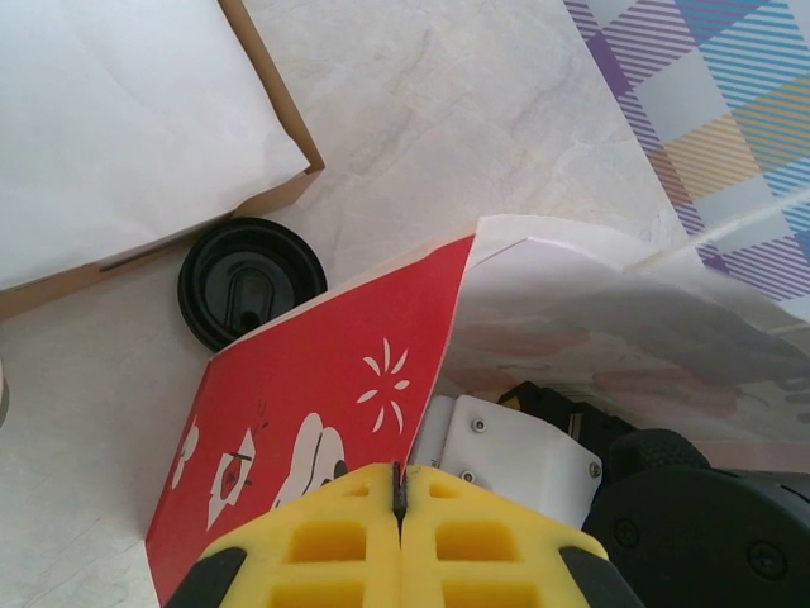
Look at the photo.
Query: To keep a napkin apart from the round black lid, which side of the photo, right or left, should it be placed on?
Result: right
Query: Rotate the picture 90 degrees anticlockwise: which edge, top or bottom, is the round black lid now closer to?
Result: bottom
